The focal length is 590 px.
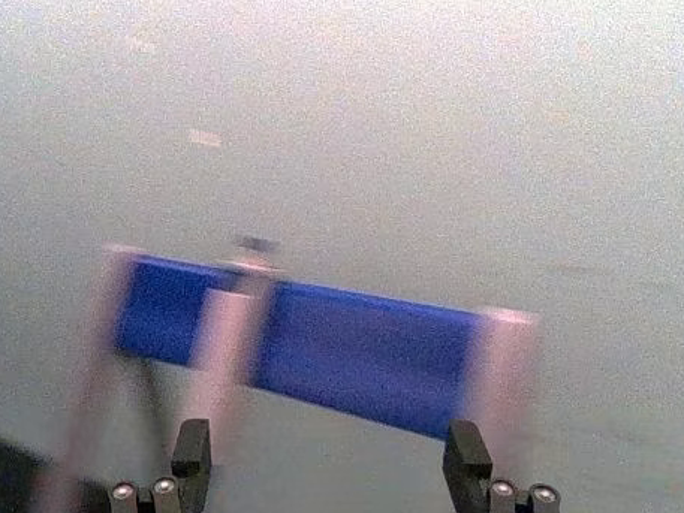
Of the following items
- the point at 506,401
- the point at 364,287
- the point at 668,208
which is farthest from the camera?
the point at 364,287

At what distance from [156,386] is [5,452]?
308 mm

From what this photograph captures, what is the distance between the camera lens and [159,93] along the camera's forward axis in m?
0.528

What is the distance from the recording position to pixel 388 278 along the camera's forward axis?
1.490 feet

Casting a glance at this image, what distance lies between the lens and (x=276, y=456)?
0.510 m

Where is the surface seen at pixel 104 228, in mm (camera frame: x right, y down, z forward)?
(-238, -29, 573)

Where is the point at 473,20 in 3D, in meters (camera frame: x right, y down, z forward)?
(0.090, -0.163, 0.409)

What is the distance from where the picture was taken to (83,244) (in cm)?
58.8

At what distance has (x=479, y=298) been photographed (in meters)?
0.427

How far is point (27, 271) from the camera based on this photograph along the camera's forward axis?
62.8cm

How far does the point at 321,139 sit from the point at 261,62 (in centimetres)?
8.6

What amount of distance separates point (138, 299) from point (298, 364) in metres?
0.135

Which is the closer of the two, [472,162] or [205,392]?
[205,392]

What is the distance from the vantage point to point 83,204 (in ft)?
1.912

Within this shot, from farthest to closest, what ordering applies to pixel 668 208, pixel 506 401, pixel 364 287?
1. pixel 364 287
2. pixel 668 208
3. pixel 506 401

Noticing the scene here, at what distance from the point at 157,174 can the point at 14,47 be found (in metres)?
0.241

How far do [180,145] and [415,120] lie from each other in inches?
8.61

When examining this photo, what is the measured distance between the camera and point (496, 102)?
16.08 inches

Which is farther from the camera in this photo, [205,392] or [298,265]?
[298,265]

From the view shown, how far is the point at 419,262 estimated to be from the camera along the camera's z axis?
0.442m

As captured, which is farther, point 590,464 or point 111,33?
point 111,33

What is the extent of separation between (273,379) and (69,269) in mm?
349

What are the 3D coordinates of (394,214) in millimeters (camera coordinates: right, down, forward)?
(39, -32, 447)
